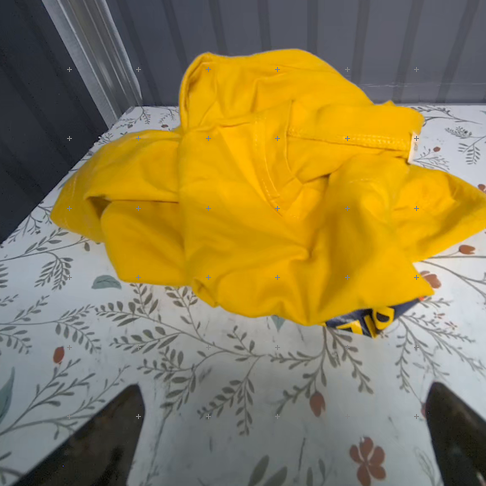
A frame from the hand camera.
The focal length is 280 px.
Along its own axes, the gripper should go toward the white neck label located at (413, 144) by 3.2 inches right and 2.3 inches up.
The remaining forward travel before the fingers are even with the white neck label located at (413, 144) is 4.6 inches.
